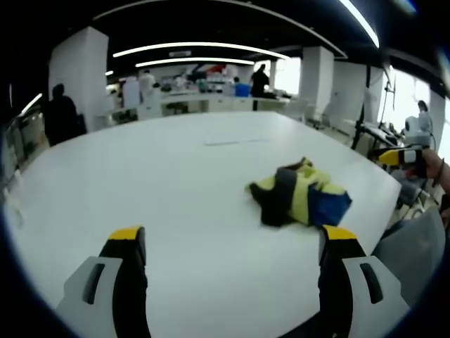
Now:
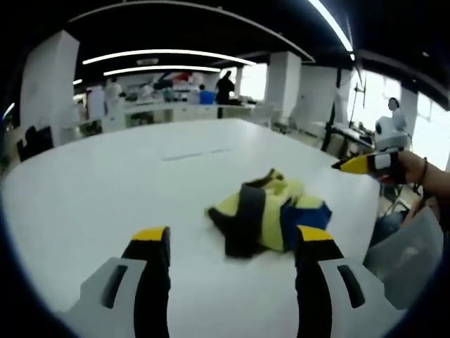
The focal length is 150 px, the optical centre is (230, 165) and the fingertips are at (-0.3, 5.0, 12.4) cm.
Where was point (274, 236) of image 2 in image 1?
[302, 211]
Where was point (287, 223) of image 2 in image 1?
[313, 203]
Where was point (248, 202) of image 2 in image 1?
[282, 182]
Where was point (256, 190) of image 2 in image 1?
[290, 173]
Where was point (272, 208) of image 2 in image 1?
[301, 188]
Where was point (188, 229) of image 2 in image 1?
[230, 201]
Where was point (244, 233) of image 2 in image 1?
[277, 206]
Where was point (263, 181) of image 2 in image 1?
[295, 166]
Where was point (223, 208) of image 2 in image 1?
[262, 184]
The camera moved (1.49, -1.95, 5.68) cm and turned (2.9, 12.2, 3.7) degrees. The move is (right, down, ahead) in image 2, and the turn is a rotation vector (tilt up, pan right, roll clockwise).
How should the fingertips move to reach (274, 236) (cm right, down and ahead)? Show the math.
Match in image 1: (302, 211)
Lens distortion: too large to triangulate
Estimated depth ≈ 20.3 cm
Right of the camera ≈ 6.7 cm
Down from the camera ≈ 10.8 cm
Offset = (right, down, depth) − fingertips = (6.7, 10.8, 20.3) − (-0.3, 5.0, 12.4) = (7.0, 5.8, 7.9) cm
Would closing now pinch that exact spot? no
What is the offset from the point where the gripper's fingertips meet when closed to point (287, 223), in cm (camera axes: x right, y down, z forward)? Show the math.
Match in image 1: (313, 203)
Lens distortion: too large to triangulate
Estimated depth ≈ 21.4 cm
Right of the camera ≈ 9.2 cm
Down from the camera ≈ 9.3 cm
Offset = (right, down, depth) − fingertips = (9.2, 9.3, 21.4) − (-0.3, 5.0, 12.4) = (9.5, 4.3, 9.0) cm
Would closing now pinch that exact spot? no
